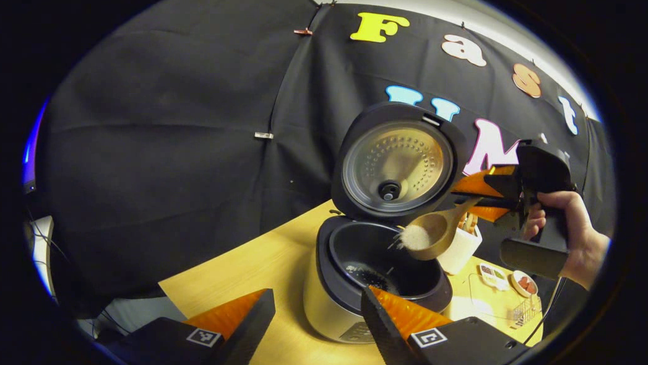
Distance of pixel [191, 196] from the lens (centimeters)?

63.4

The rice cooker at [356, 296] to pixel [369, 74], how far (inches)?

36.6

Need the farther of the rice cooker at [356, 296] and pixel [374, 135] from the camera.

pixel [374, 135]

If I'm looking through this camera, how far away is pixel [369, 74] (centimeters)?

76.6

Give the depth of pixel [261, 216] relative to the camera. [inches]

38.9

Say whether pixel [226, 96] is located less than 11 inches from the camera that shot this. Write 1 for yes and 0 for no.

0

